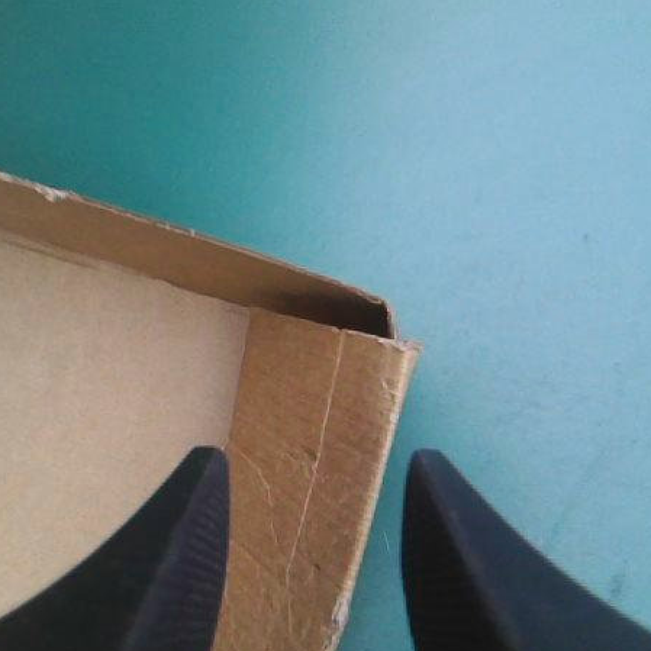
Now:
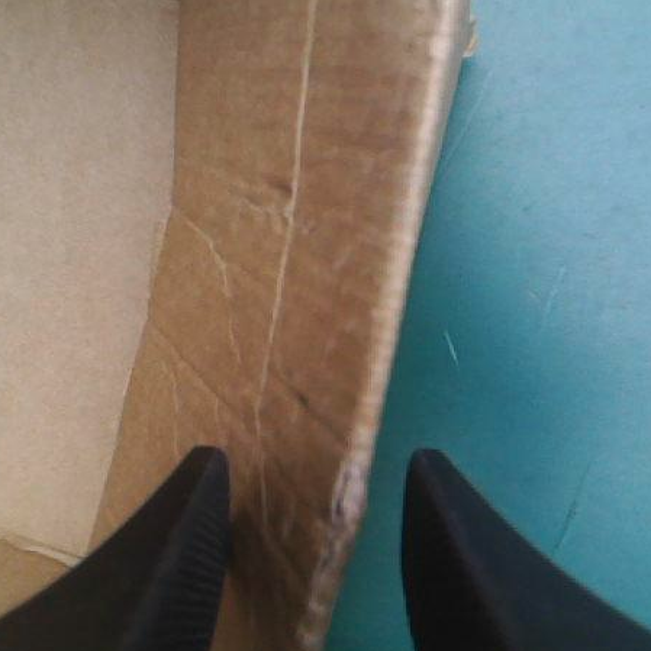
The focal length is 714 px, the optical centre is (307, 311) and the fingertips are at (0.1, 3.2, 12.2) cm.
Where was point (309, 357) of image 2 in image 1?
[322, 545]
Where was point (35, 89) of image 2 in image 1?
[129, 344]
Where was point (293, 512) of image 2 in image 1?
[309, 624]
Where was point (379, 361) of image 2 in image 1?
[358, 550]
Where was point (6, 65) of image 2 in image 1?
[111, 327]
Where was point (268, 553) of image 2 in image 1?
[293, 646]
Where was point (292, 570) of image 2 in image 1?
out of view
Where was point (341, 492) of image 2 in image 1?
[337, 611]
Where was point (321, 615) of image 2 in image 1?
out of view
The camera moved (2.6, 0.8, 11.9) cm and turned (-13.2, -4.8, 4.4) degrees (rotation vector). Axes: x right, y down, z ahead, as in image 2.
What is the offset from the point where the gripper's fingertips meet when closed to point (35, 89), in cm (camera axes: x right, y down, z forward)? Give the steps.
Same point in image 1: (129, 344)
Lens distortion: small
With the camera's turn undone = (129, 344) rotated by (13.2, 4.8, -4.4) degrees = (186, 190)
Disparity in x = 186 - 35 = 151 px
Pixels from centre = 186 - 307 = -121 px
Depth = (focal length · move right - pixels from centre · move ahead) / disparity = (714 · 2.6 - (-121) · 11.9) / 151 = (1856.4 - (-1439.9)) / 151 = 3296.3 / 151 = 21.8 cm
Right of the camera ≈ -8.2 cm
Down from the camera ≈ -6.7 cm
Offset = (right, down, depth) - fingertips = (-8.2, -6.7, 21.8) - (0.1, 3.2, 12.2) = (-8.3, -9.9, 9.6) cm
Would the fingertips close on that exact spot? no
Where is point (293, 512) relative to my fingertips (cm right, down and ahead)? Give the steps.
Same point in image 1: (309, 624)
Lens distortion: small
With the camera's turn undone = (309, 624) rotated by (13.2, 4.8, -4.4) degrees = (383, 441)
Disparity in x = 383 - 293 = 90 px
Pixels from centre = 383 - 307 = 76 px
Depth = (focal length · move right - pixels from centre · move ahead) / disparity = (714 · 2.6 - 76 · 11.9) / 90 = (1856.4 - 904.4) / 90 = 952 / 90 = 10.6 cm
Right of the camera = (x - centre x) · depth / focal length = (293 - 307) · 10.6 / 714 = -0.2 cm
Down from the camera = (y - centre y) · depth / focal length = (512 - 311) · 10.6 / 714 = 3.0 cm
Offset = (right, down, depth) - fingertips = (-0.2, 3.0, 10.6) - (0.1, 3.2, 12.2) = (-0.3, -0.2, -1.6) cm
Would the fingertips close on that exact spot? yes
